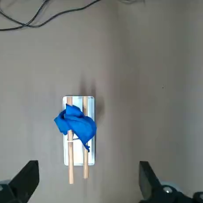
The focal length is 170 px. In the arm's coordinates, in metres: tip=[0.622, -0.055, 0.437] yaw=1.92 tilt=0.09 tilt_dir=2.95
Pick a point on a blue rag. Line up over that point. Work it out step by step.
Blue rag: at (75, 123)
Where the gripper would land: (92, 121)
Gap right in the picture ~ -0.043 m
Gap up in the picture ~ -0.001 m
Picture right, in the arm's axes = (cos(yaw), sin(yaw)) = (cos(1.92), sin(1.92)) = (-0.342, 0.940)
Picture up, in the arm's axes = (-sin(yaw), cos(yaw)) = (-0.940, -0.342)
Move = gap right * picture right + gap up * picture up = -0.043 * (-0.342, 0.940) + (-0.001) * (-0.940, -0.342) = (0.016, -0.040) m
Goal = tip + move = (0.622, -0.055) + (0.016, -0.040) = (0.638, -0.095) m
Length of the move = sqrt(0.016**2 + (-0.040)**2) = 0.043 m
Lined up before the move (within 0.02 m)? 0.043 >= 0.02, so no
